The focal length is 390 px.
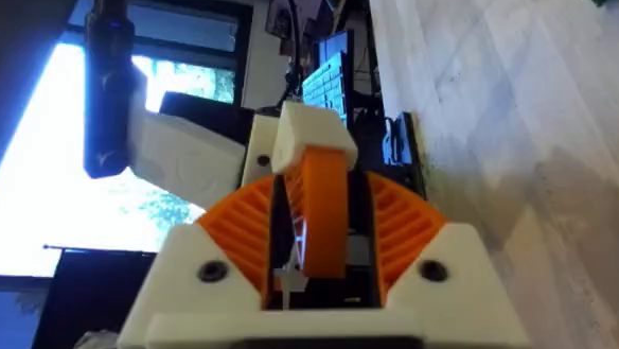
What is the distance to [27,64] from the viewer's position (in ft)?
8.40

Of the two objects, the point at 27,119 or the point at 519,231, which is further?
the point at 27,119

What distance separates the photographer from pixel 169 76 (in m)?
3.08

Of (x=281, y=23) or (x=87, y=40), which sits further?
(x=281, y=23)

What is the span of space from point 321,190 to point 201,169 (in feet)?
0.40

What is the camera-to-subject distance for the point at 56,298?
5.514ft

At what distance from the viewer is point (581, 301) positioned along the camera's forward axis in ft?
0.72

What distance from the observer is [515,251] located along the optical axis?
0.27 meters

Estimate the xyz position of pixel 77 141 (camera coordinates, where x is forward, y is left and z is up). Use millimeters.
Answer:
(2665, 1579, 225)

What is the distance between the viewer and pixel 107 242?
2516 mm

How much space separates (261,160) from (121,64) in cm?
12.2

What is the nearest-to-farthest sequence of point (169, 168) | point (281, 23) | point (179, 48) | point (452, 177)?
point (169, 168)
point (452, 177)
point (281, 23)
point (179, 48)

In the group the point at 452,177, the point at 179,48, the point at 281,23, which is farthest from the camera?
the point at 179,48

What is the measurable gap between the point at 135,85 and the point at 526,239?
0.29 m

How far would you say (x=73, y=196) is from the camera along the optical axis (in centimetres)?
253.7

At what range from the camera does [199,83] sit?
122.80 inches

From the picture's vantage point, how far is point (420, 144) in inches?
17.27

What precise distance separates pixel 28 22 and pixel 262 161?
10.665 ft

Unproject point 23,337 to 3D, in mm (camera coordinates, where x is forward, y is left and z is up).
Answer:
(2095, 1510, -864)

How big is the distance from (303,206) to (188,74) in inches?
125.74

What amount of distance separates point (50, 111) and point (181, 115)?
2.91 metres

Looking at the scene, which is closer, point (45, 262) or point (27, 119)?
point (45, 262)

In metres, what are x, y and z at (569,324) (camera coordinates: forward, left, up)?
(0.225, -0.152, -0.087)
